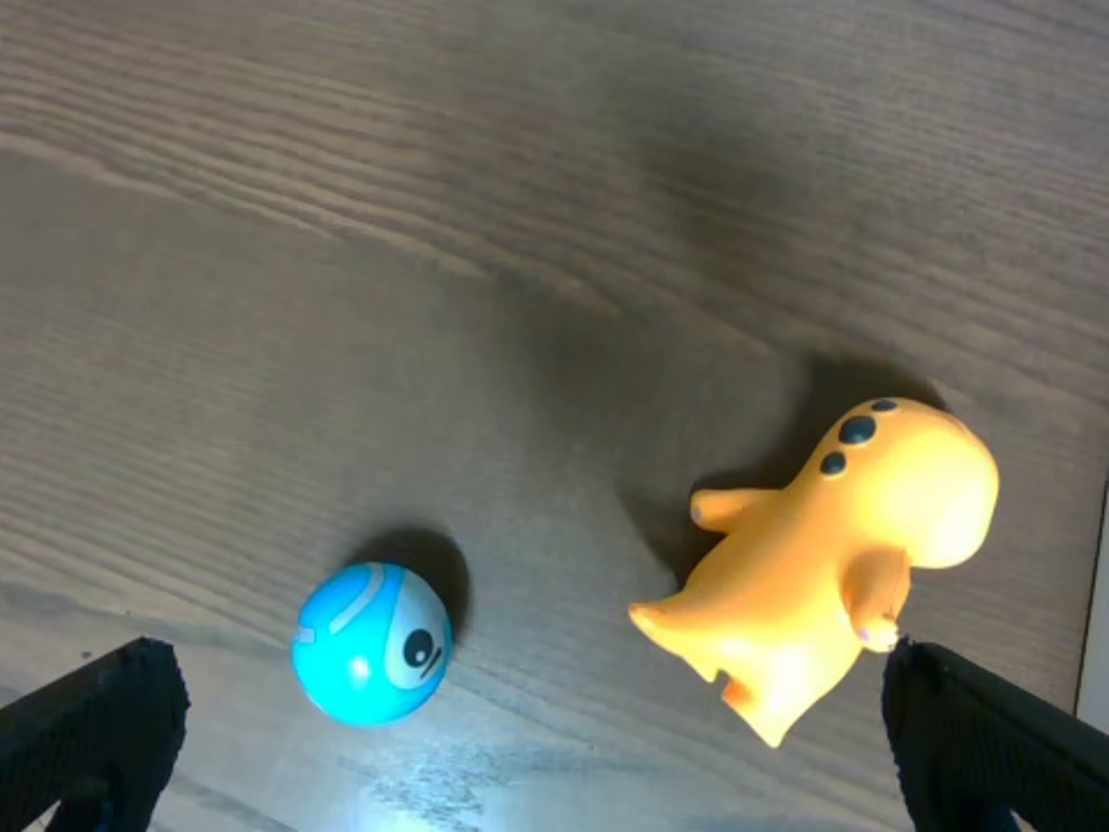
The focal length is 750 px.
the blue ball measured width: 5.6 cm
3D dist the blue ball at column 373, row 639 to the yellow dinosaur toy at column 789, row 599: 14.4 cm
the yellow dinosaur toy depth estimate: 25.7 cm
